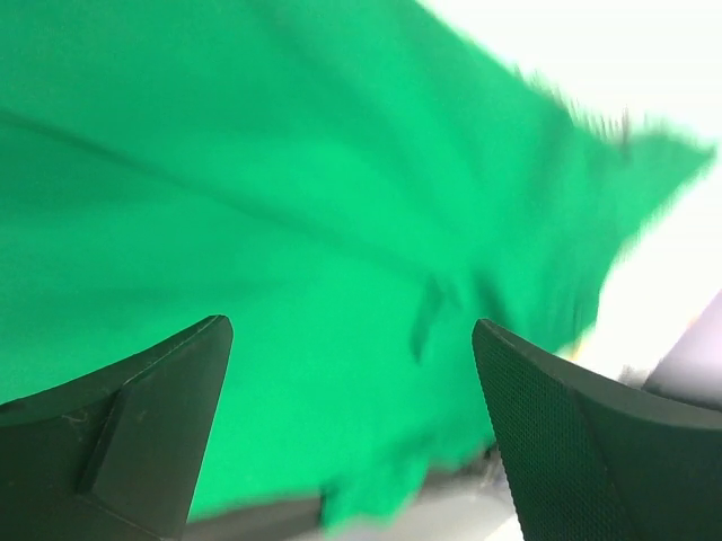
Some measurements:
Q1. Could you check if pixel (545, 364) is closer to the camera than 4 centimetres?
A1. nope

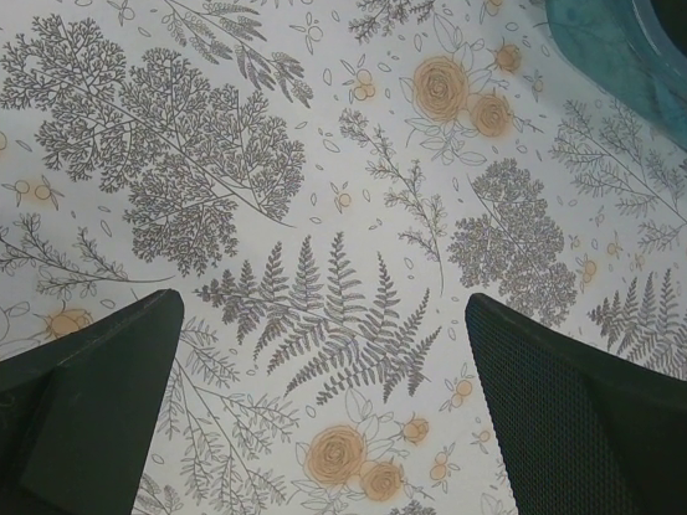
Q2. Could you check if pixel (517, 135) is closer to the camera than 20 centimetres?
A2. nope

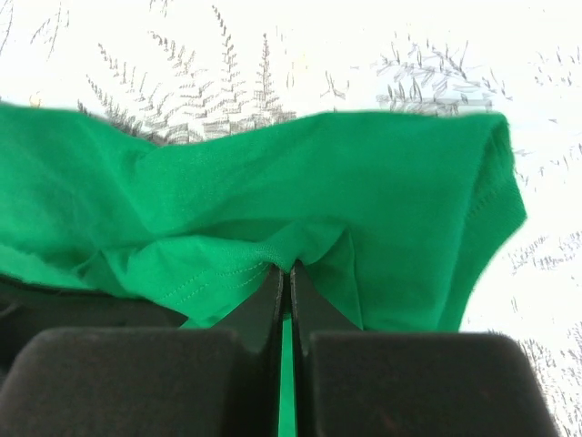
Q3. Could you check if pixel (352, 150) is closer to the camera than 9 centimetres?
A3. nope

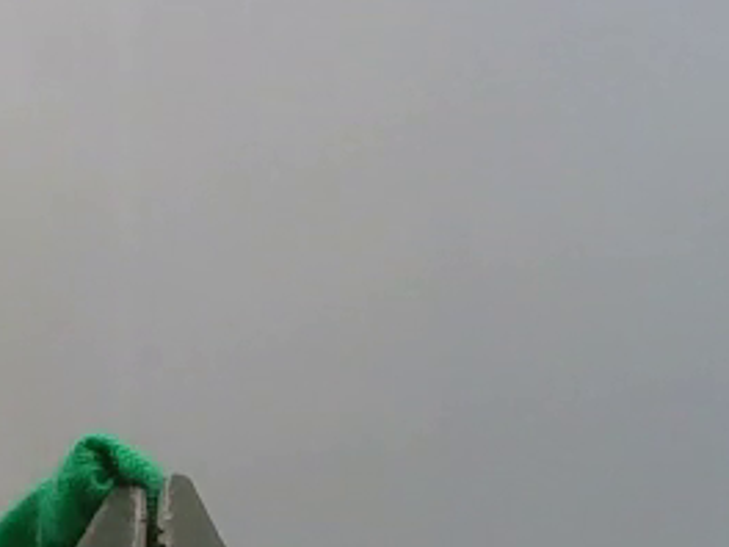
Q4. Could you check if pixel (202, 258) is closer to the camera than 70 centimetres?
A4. nope

